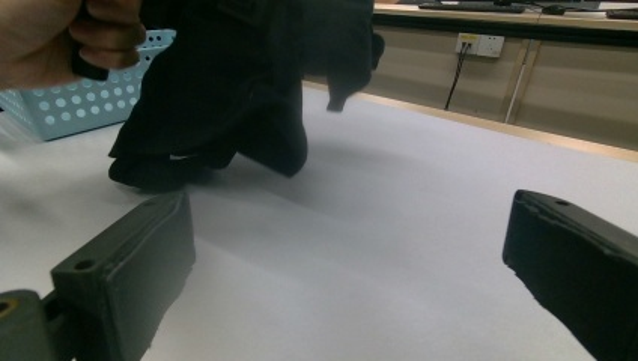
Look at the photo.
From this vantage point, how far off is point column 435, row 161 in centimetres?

about 33 cm

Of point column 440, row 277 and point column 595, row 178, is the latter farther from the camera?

yes

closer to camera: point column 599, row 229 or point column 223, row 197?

point column 599, row 229

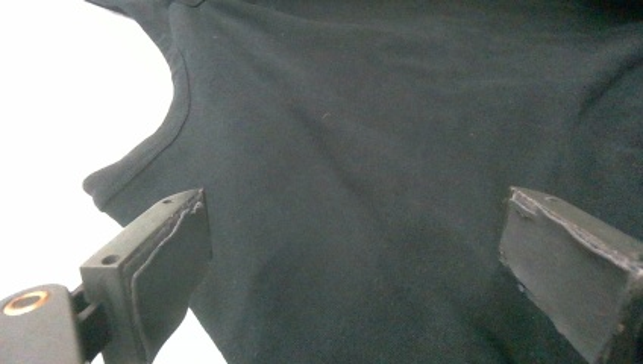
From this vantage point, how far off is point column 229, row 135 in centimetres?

about 18 cm

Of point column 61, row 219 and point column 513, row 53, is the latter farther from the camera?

yes

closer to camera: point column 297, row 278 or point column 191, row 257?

point column 191, row 257

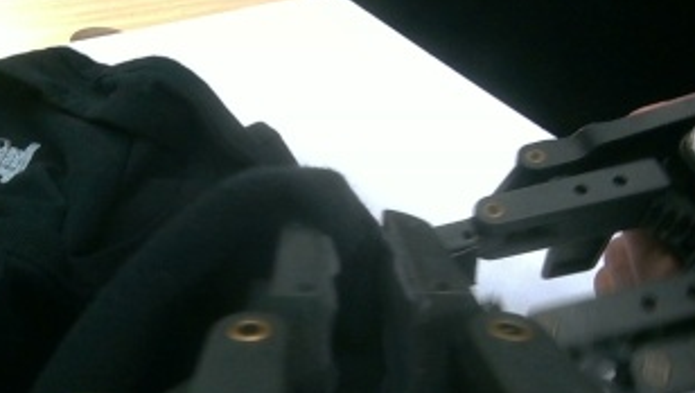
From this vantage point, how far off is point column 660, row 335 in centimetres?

about 12 cm

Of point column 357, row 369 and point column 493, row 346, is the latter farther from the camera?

no

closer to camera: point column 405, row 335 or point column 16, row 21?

point column 405, row 335

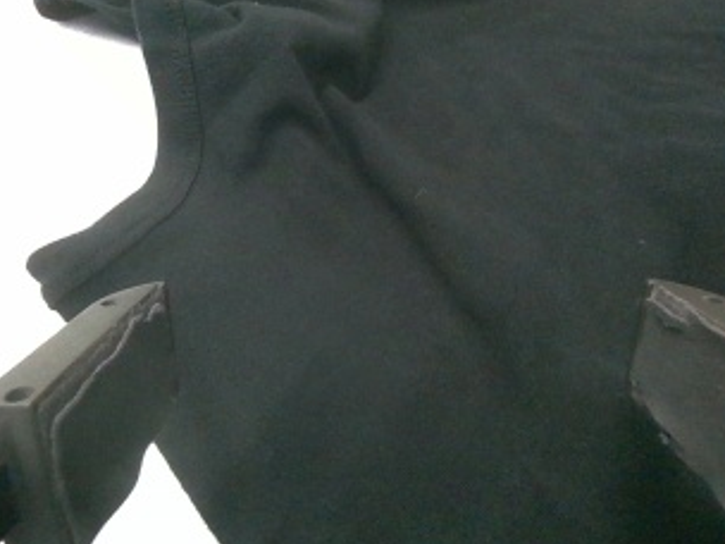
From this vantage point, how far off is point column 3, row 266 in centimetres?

about 16 cm

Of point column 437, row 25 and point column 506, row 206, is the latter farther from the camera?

no

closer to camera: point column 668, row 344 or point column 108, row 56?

point column 668, row 344

